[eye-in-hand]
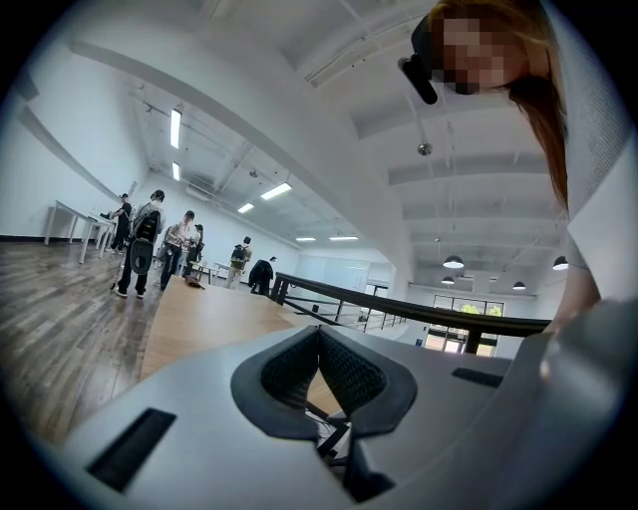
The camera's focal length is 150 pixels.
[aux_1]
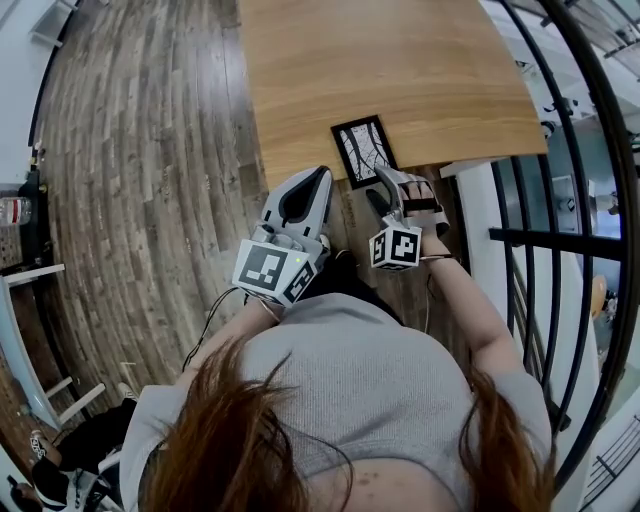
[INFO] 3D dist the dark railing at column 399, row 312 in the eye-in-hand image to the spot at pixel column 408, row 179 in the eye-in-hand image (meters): 3.59
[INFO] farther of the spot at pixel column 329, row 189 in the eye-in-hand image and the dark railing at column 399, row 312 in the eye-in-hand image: spot at pixel column 329, row 189 in the eye-in-hand image
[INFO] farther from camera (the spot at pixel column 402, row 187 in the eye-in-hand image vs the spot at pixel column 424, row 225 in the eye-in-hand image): spot at pixel column 424, row 225 in the eye-in-hand image
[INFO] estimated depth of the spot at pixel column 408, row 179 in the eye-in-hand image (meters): 3.08
